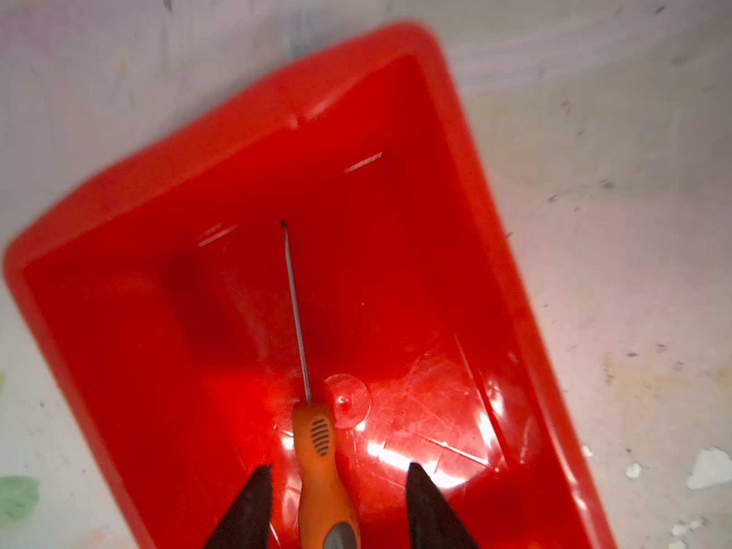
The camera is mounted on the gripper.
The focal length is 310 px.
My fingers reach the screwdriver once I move 0.1 in to the left, 1.8 in down and 0.6 in forward.
